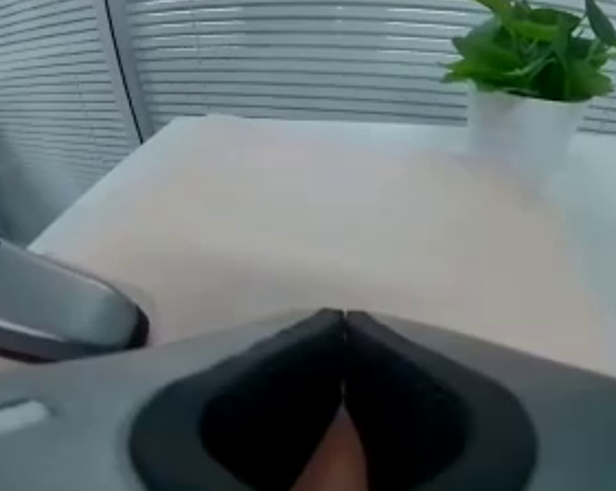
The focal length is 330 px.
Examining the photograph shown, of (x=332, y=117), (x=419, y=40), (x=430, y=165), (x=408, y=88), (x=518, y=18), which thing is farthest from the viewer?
(x=332, y=117)

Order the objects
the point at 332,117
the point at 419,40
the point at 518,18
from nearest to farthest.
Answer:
the point at 518,18 → the point at 419,40 → the point at 332,117

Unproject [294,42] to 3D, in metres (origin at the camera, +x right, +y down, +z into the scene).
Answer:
(-0.028, -0.330, 0.476)

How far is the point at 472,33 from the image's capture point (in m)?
0.238

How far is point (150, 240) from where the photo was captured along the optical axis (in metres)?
0.277

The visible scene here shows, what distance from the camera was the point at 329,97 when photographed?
53.6cm

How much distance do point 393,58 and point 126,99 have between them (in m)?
0.531

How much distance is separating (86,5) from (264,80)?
40.8 cm

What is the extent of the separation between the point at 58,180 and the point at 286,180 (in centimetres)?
94.5

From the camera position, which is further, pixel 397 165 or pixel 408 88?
pixel 408 88

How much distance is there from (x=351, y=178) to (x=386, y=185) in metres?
0.036

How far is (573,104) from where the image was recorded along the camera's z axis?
0.182 m

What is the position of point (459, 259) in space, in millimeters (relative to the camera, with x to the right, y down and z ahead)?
(111, 14, 235)

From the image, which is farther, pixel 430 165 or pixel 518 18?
pixel 430 165

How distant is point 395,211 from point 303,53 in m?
0.365

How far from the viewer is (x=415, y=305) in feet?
0.707

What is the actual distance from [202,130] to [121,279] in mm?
239

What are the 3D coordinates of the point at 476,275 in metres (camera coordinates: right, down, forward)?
(0.119, 0.026, 0.224)

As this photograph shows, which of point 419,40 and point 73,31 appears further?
point 73,31

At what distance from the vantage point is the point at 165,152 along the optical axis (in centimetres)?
37.5

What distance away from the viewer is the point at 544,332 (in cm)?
18.6

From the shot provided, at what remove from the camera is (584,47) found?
0.172m

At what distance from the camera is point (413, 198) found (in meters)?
0.289
